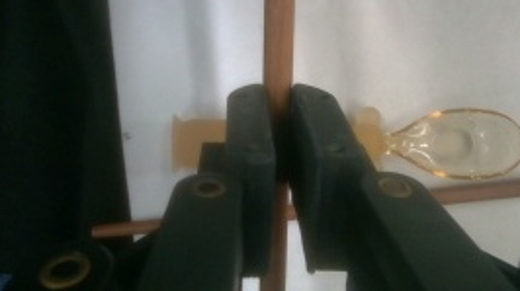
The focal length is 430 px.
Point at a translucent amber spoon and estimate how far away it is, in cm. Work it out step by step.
Position in the image: (464, 143)
Edge pixels: (439, 174), (440, 112)
Size in pixels = sqrt((440 - 439)**2 + (174 - 112)**2) = 62 px
Physical size ~ 2.5 cm
Distance from the camera = focal length * physical size / size in pixels = 430 * 2.5 / 62 = 17.3 cm
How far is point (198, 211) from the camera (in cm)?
6.0
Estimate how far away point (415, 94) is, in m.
0.171
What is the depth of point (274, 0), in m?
0.087
